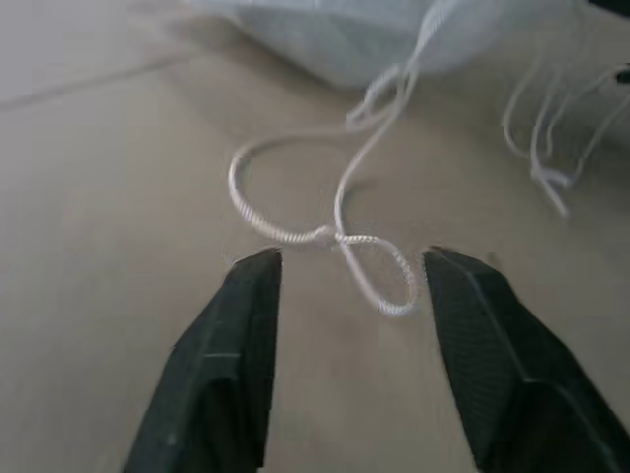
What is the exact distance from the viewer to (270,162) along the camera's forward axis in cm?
19.2

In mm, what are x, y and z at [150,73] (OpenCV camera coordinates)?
(-98, -98, 229)

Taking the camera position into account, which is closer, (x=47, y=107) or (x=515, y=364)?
(x=515, y=364)

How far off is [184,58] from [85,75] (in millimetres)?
60

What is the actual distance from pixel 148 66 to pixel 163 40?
3.7 cm

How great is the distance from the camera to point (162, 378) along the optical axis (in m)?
0.061

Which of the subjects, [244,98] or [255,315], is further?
[244,98]

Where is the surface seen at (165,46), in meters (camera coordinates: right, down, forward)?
(-0.098, -0.125, 0.253)

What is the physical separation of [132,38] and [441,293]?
264 millimetres

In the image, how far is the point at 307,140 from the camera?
210mm

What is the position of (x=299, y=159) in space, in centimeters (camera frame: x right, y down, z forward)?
(-0.8, -4.0, 19.8)

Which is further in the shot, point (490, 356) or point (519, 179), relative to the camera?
point (519, 179)

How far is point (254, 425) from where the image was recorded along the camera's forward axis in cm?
6.7

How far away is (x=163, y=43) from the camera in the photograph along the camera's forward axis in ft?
0.838

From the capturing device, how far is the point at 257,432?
6.8cm

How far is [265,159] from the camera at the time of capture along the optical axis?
0.633 ft

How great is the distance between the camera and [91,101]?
0.203 m

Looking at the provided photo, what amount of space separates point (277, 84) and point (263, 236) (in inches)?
5.11

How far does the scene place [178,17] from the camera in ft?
0.931

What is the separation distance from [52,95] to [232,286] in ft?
0.631
